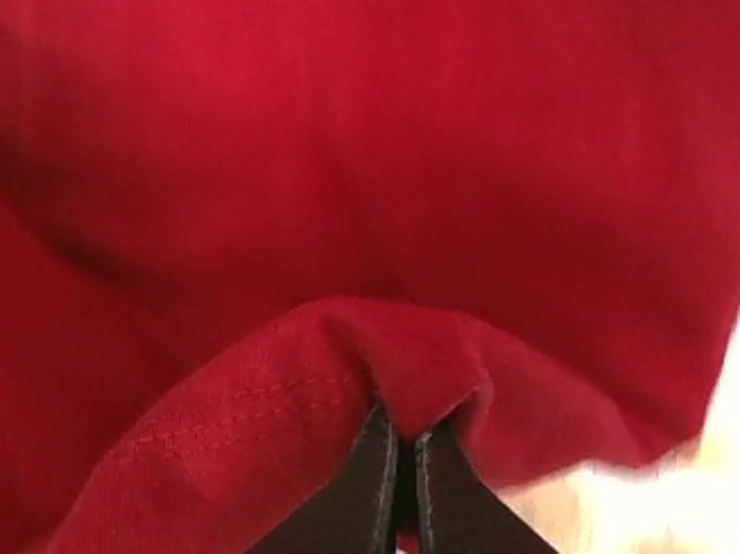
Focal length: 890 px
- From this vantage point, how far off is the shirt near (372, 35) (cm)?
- 19.8 cm
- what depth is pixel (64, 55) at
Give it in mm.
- 233 mm
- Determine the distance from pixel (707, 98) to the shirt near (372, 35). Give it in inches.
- 2.9 in
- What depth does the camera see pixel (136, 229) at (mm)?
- 239 mm
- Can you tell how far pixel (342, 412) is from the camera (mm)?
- 152 mm
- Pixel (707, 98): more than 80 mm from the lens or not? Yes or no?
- yes
